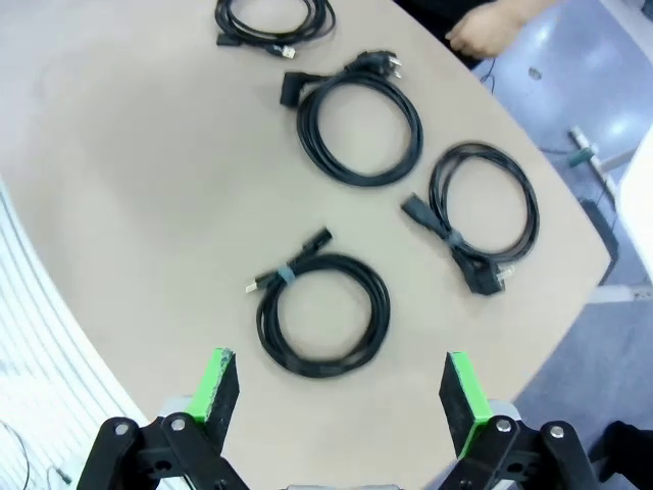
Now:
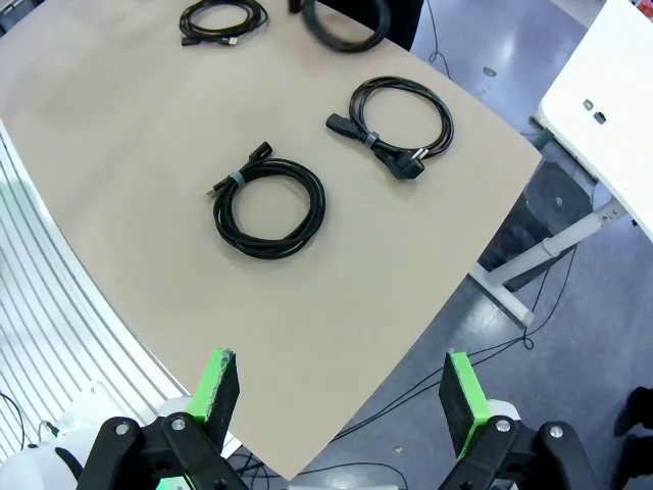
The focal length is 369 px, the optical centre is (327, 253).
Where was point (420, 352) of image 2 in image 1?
hidden
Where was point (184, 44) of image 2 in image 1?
[220, 43]
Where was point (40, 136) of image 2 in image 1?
[29, 152]
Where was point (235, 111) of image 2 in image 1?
[286, 166]
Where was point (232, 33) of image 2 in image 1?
[287, 40]
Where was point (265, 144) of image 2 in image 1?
[324, 231]
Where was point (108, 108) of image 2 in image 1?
[115, 128]
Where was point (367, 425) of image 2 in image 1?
hidden
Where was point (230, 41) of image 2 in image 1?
[284, 52]
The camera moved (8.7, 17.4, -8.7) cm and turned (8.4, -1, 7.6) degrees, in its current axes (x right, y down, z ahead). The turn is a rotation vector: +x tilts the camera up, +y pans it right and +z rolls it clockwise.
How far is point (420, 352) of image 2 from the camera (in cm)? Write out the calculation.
Same point in image 1: hidden, so can't triangulate
Estimated depth ≈ 128.4 cm
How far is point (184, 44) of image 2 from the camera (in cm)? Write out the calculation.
Same point in image 1: (220, 43)
Lens distortion: too large to triangulate
Estimated depth ≈ 53.6 cm
